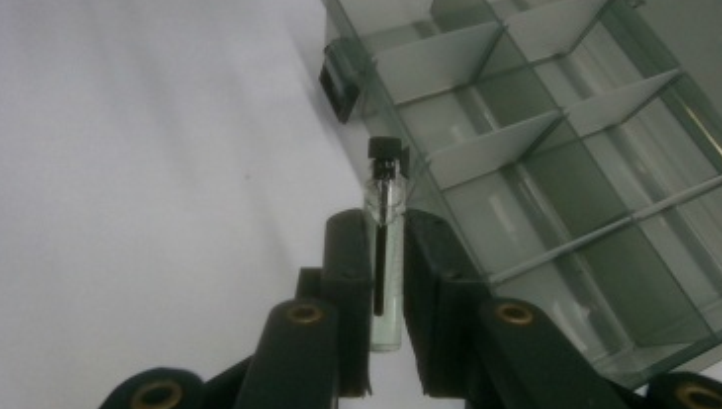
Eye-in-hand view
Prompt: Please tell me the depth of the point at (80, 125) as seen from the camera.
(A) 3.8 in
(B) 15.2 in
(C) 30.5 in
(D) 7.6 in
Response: (D) 7.6 in

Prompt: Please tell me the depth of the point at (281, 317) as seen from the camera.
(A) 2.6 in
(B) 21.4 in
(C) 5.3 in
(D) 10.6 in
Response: (A) 2.6 in

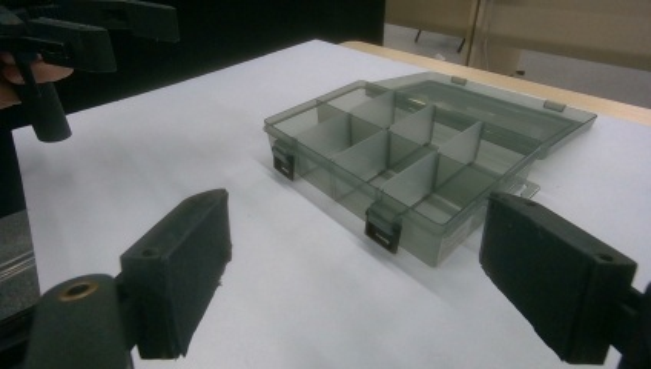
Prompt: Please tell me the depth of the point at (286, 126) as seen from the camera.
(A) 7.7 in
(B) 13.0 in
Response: (B) 13.0 in

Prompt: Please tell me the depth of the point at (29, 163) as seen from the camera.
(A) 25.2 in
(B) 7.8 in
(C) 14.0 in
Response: (C) 14.0 in

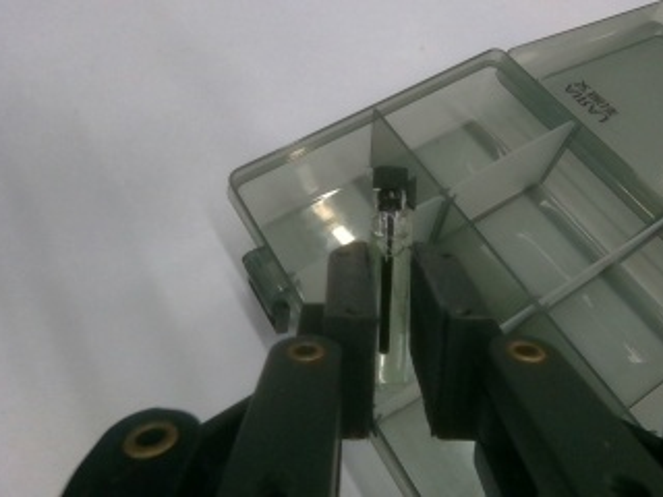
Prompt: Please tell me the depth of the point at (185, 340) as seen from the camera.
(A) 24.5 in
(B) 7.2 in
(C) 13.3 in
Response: (B) 7.2 in

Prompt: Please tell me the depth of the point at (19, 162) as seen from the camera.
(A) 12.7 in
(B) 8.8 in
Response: (B) 8.8 in

